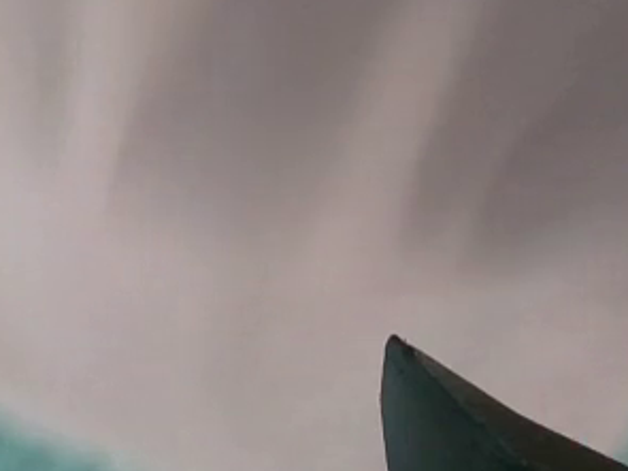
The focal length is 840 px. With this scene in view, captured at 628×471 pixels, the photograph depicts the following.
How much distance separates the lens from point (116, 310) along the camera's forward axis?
0.739 ft

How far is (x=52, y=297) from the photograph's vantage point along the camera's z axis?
0.229 meters

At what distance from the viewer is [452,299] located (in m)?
0.203

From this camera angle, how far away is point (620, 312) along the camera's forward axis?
0.196 meters

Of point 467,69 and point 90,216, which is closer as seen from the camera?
point 467,69

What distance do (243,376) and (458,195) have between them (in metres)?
0.076

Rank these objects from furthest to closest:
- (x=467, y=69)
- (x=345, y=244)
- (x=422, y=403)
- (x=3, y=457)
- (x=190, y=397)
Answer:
(x=3, y=457) > (x=190, y=397) > (x=345, y=244) > (x=467, y=69) > (x=422, y=403)

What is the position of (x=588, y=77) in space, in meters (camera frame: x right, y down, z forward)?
(0.054, -0.031, 0.177)

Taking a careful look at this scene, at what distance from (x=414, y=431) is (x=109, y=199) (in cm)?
11.4

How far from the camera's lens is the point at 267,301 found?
0.702ft

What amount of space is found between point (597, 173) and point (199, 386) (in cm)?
11.5

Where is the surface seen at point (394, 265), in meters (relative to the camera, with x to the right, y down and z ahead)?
(0.018, 0.007, 0.202)

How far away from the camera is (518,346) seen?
204 millimetres

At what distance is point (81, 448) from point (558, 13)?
0.587ft

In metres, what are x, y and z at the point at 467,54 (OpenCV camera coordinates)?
(0.031, -0.037, 0.180)

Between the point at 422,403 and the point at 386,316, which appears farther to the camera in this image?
the point at 386,316

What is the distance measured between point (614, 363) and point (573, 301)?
0.018 meters

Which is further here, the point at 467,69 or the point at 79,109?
the point at 79,109

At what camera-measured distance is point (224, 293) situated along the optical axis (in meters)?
0.216

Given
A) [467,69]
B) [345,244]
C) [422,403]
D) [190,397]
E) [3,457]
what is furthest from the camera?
[3,457]

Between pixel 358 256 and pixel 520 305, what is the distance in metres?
0.038

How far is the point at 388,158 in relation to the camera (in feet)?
0.630

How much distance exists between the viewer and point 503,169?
18.8 centimetres
